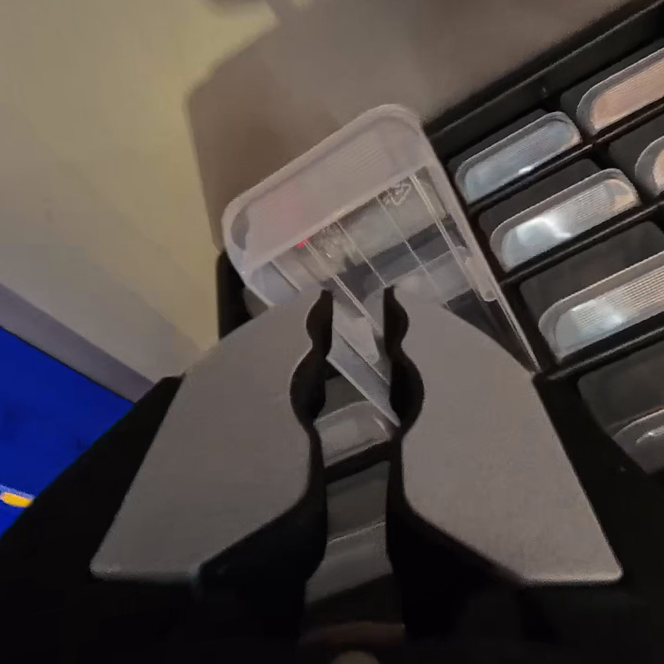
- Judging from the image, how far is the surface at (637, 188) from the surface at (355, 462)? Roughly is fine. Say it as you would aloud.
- fifteen centimetres
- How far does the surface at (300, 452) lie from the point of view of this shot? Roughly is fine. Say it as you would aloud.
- eight centimetres
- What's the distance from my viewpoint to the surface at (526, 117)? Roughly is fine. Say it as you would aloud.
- twenty-four centimetres
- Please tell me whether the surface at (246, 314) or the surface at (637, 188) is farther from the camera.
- the surface at (246, 314)
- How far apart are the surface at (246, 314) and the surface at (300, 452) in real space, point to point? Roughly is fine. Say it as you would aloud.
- nineteen centimetres
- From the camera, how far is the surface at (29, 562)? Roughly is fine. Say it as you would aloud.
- seven centimetres
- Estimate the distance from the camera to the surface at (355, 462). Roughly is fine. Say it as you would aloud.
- nineteen centimetres
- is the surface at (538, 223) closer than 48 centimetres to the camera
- yes
